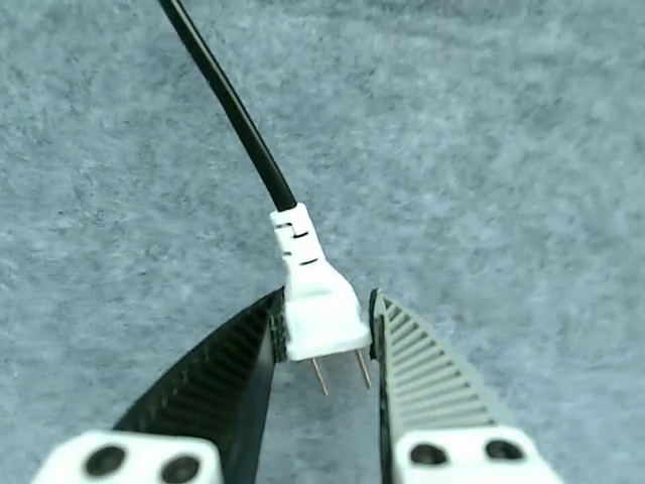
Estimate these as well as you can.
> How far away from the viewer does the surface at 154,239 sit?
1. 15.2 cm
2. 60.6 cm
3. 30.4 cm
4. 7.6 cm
1
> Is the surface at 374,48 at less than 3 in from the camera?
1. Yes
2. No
2
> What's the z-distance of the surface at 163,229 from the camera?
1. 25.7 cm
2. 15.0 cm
2
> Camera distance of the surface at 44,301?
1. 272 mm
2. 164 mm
2
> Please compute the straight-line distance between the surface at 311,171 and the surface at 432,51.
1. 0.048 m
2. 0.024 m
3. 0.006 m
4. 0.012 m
1
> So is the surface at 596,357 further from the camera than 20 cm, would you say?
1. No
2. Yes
1
